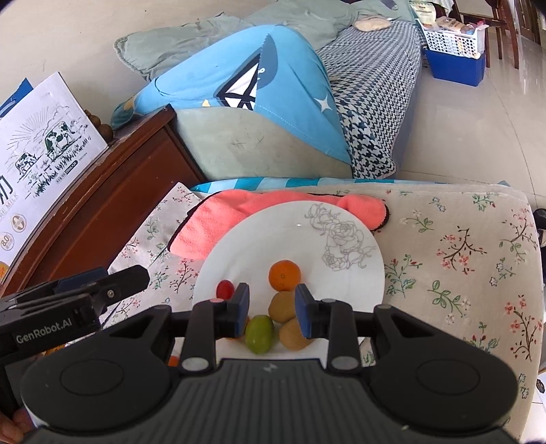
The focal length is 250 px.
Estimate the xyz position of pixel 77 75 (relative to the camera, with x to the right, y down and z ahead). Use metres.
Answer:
(-0.559, -0.450, 0.474)

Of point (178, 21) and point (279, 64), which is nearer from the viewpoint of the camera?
point (279, 64)

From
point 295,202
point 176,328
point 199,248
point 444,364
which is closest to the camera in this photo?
point 444,364

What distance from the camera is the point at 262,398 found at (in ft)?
0.150

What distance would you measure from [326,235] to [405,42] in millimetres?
1112

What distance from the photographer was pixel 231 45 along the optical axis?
0.271 meters

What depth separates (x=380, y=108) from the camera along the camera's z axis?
48.9 centimetres

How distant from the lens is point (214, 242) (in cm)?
32.7

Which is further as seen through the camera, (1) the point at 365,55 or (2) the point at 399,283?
(1) the point at 365,55

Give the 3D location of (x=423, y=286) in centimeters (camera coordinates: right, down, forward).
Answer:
(14.1, 5.2, 19.8)

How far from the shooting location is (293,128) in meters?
0.322

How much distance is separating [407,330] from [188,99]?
0.430m

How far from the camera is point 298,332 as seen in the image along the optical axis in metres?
0.194

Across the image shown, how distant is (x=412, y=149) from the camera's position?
2.685 ft

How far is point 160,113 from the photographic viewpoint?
1.334ft

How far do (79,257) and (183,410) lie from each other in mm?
421

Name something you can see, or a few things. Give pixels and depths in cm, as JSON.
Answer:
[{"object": "white plate", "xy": [273, 236], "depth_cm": 29.6}, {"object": "red cherry tomato", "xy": [225, 289], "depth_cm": 25.7}, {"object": "green fruit", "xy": [259, 334], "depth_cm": 20.4}, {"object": "pink towel", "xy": [232, 215], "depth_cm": 33.8}]

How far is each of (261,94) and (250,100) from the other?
0.022 meters
